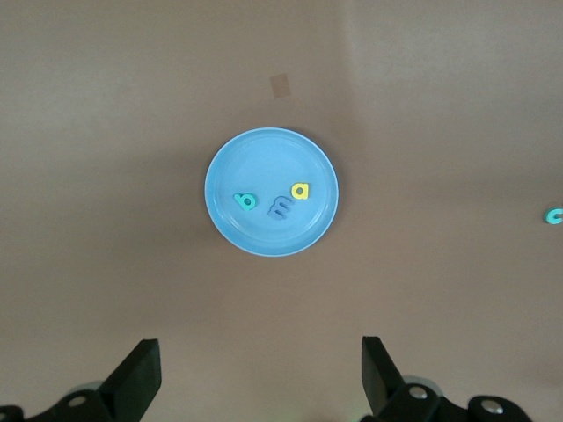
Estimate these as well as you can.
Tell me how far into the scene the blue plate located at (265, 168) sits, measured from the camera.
around 51.3 cm

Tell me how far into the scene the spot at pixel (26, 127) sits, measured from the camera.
around 51.2 cm

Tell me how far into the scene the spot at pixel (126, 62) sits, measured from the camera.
around 47.6 cm

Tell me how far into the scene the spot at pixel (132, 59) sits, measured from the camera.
around 47.5 cm

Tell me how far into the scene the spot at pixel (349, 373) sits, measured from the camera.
around 63.2 cm

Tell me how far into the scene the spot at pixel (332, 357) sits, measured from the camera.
around 62.3 cm

